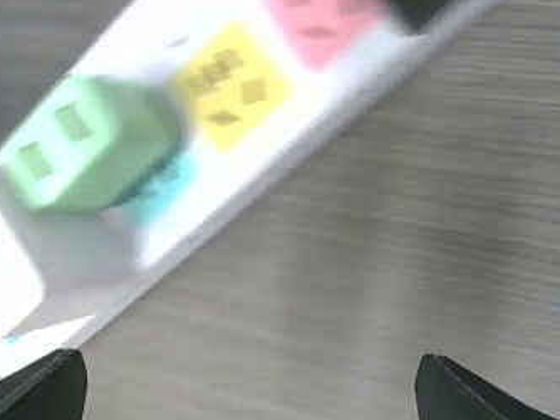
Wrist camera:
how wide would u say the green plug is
6.0 centimetres
